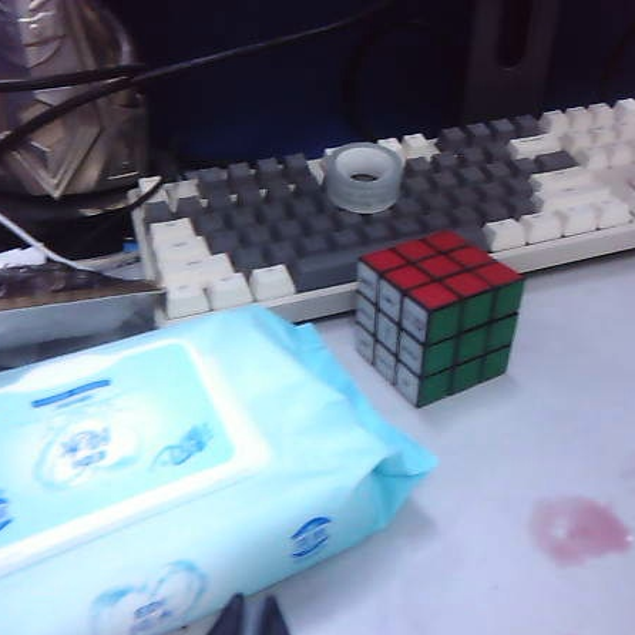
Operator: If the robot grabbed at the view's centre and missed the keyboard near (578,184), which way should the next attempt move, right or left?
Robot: right
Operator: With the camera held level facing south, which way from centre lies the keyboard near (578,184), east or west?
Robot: west
